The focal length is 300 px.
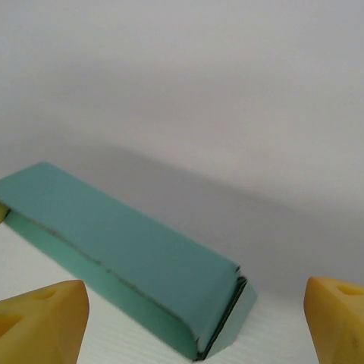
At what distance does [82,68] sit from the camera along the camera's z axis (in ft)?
1.267

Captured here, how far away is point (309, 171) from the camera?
25.4cm

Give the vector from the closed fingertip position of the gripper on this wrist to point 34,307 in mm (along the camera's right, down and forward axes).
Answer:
(-41, -4, -19)

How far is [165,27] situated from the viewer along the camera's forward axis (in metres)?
0.385

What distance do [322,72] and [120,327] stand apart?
30.5 centimetres

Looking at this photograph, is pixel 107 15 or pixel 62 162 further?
pixel 107 15

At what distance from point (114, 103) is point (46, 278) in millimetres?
198

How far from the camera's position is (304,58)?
0.309 meters

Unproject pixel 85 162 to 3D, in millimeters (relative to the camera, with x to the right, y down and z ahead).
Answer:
(-102, -21, 317)

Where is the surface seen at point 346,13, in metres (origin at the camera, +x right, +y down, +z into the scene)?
(0.186, -0.190, 0.324)

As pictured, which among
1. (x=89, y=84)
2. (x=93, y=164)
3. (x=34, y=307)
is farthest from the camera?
(x=89, y=84)

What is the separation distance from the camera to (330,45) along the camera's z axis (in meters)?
0.309

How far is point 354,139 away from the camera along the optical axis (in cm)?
25.7

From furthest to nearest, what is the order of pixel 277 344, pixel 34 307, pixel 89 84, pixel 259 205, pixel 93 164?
pixel 89 84 → pixel 93 164 → pixel 259 205 → pixel 277 344 → pixel 34 307

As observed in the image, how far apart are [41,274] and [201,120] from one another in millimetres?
212

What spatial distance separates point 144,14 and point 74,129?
0.642 feet

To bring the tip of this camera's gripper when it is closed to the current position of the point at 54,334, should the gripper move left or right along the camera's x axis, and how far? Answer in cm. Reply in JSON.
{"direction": "left", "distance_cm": 3.6}

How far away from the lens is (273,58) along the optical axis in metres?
0.320

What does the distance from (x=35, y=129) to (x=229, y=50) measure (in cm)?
24.7

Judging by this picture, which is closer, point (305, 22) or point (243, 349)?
point (243, 349)

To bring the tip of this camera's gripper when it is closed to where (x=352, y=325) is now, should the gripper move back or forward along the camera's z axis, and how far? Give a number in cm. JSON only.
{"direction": "back", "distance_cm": 2.6}

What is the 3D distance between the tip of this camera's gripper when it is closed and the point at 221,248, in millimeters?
154

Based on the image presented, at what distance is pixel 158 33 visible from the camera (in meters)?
0.383

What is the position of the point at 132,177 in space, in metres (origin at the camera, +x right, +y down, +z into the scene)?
(-0.049, -0.005, 0.295)

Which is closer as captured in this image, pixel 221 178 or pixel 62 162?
pixel 221 178

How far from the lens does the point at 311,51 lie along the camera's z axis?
0.312 metres

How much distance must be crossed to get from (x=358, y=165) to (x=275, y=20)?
20.5 centimetres
